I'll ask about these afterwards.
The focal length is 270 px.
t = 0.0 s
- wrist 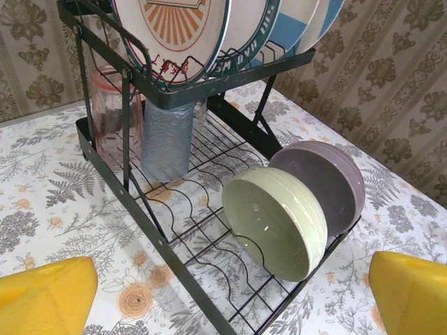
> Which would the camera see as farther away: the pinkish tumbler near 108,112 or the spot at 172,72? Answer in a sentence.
The pinkish tumbler near 108,112 is further away.
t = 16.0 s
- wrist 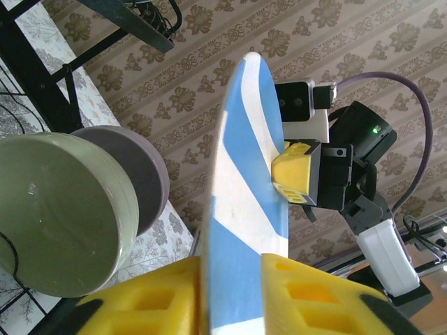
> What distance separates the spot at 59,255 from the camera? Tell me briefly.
Looks like 27.4 cm.
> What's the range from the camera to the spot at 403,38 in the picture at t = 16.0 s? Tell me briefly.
Approximately 64.2 cm.
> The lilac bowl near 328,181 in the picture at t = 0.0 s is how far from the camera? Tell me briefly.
Approximately 36.6 cm.
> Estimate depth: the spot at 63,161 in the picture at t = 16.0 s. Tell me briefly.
Looks like 24.7 cm.
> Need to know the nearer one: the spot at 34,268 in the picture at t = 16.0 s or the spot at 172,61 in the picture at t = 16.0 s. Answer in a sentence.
That's the spot at 34,268 in the picture at t = 16.0 s.
